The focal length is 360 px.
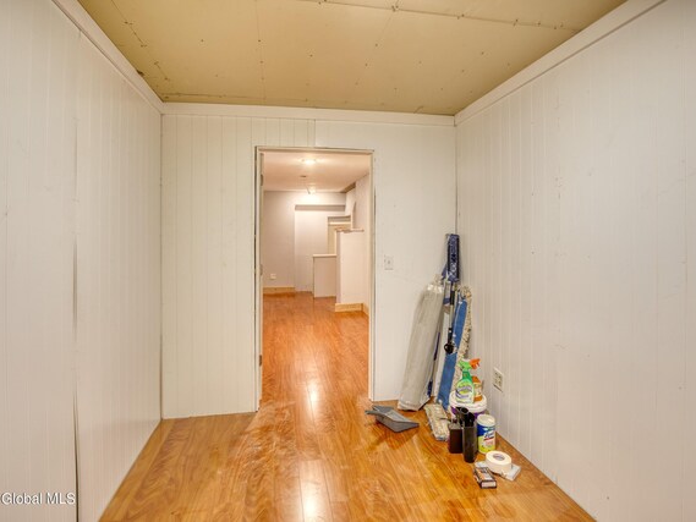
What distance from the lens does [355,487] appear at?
1.96 m

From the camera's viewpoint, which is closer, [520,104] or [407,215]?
[520,104]

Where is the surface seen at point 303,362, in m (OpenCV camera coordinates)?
(-0.49, 1.12, 3.94)

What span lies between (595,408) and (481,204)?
150cm

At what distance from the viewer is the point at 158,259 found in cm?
262

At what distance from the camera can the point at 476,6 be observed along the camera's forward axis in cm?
160

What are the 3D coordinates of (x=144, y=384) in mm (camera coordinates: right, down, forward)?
(-1342, 817, 2354)

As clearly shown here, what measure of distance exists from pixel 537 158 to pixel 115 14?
7.49 feet

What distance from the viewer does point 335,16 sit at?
166 centimetres

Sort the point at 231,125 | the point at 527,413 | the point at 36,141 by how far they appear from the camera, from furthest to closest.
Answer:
the point at 231,125
the point at 527,413
the point at 36,141

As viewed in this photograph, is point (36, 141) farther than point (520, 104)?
No

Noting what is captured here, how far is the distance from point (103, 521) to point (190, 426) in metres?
0.90

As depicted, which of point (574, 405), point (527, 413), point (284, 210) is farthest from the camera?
point (284, 210)

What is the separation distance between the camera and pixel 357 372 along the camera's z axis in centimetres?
365

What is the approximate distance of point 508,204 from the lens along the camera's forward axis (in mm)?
2365

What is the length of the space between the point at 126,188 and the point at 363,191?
5.06 m

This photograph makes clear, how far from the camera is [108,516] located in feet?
5.74

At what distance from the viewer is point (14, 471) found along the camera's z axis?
3.76ft

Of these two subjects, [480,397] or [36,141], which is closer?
[36,141]

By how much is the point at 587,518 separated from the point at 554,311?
998mm

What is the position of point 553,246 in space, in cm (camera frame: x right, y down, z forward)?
(113, -8, 198)

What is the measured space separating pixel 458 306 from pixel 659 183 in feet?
5.41

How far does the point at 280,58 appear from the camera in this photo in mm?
2036
